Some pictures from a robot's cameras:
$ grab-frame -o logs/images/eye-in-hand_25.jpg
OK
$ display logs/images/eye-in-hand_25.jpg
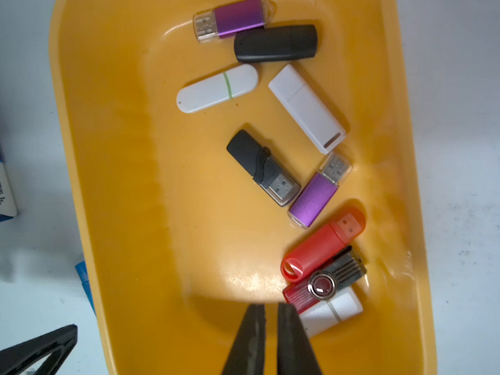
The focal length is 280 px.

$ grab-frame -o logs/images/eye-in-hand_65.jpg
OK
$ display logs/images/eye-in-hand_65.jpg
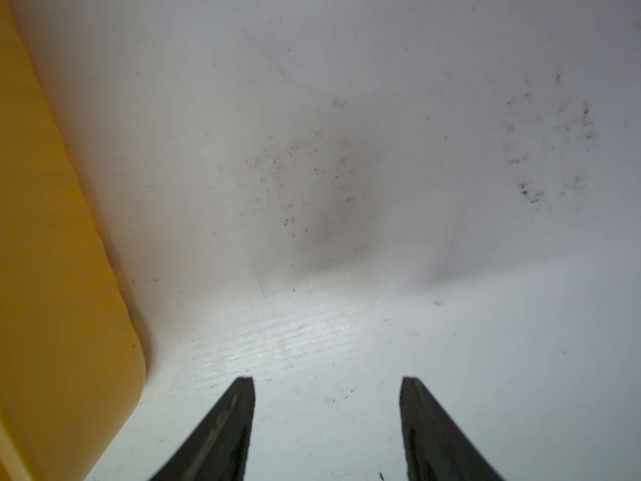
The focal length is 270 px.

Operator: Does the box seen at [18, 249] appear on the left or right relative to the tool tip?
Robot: left
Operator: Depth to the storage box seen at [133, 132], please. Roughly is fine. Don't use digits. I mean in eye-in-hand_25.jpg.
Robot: eighteen centimetres
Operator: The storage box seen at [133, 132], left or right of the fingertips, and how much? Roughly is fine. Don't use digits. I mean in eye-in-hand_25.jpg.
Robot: left nine centimetres
